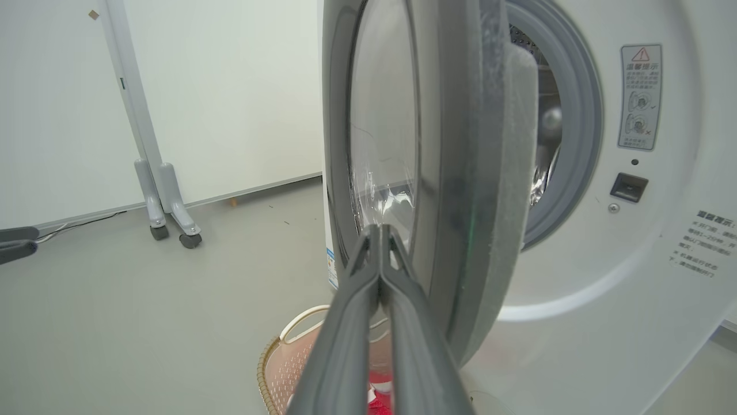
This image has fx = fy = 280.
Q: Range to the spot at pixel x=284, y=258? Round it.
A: About 0.94 metres from the camera.
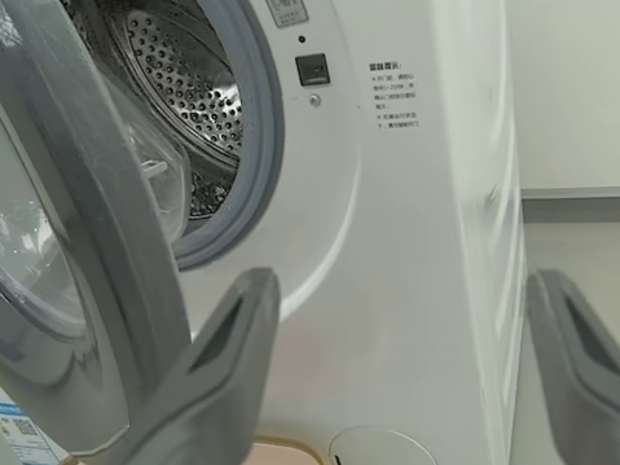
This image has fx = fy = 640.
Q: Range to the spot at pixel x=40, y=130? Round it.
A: About 0.27 metres from the camera.
